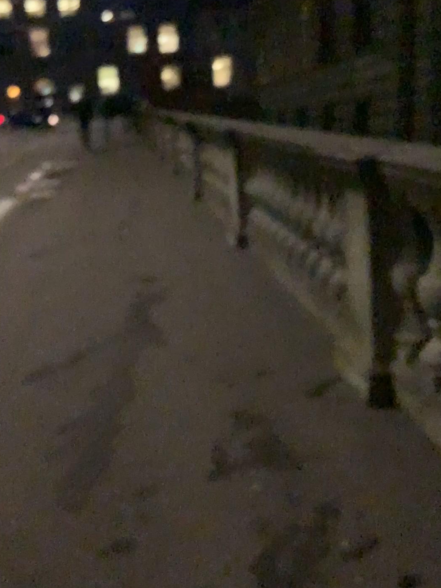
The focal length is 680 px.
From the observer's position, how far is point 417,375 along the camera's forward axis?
2655 millimetres

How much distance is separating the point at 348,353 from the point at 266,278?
1.59m

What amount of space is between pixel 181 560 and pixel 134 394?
4.17ft

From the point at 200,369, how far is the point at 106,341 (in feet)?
2.59

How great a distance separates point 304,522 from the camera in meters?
2.19

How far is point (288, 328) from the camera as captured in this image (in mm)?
3883

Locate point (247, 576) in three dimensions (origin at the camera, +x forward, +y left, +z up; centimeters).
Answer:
(199, -8, -80)

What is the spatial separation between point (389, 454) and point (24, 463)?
1398 mm

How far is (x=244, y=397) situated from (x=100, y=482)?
822 mm

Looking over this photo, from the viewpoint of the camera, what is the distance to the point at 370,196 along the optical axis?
279 cm

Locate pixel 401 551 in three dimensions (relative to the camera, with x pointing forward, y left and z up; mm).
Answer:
(2022, -525, -744)

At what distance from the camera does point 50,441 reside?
2.88 meters

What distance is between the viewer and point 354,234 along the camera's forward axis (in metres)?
3.00

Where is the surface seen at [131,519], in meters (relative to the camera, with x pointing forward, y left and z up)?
(2.29, 0.29, -0.74)

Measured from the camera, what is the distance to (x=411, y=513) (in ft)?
7.13

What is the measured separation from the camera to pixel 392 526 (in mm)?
2129

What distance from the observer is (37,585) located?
2.03m
